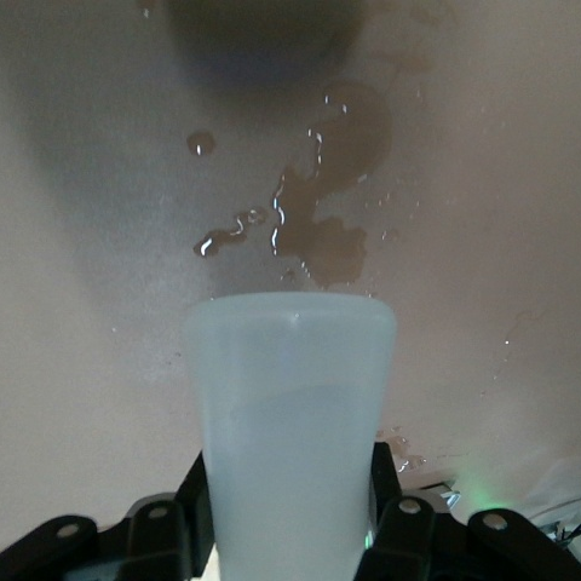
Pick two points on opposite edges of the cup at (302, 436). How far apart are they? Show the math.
Physical span ≈ 5.2 cm
Edges: (202, 436), (374, 436)
Span in pixels = 374 - 202 = 172 px
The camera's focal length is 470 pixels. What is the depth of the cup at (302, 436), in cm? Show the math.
Distance = focal length · physical span / span in pixels = 470 · 5.2 / 172 = 14.2 cm
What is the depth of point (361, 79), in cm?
19.6
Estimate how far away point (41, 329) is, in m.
0.244
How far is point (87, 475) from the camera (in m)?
0.361
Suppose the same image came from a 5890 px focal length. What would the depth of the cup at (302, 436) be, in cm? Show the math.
Distance = focal length · physical span / span in pixels = 5890 · 5.2 / 172 = 178.1 cm
